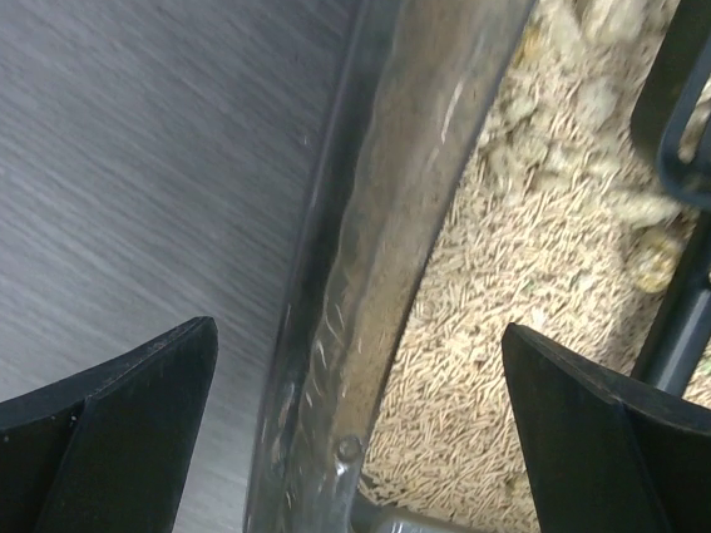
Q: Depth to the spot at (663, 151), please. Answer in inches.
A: 6 inches.
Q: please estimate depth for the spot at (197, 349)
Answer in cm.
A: 13 centimetres.
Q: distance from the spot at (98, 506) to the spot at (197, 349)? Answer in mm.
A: 52 millimetres.
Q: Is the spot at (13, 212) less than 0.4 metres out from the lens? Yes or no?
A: Yes.
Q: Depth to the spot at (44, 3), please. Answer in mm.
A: 170 millimetres.
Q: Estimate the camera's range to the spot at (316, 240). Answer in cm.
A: 13 centimetres.
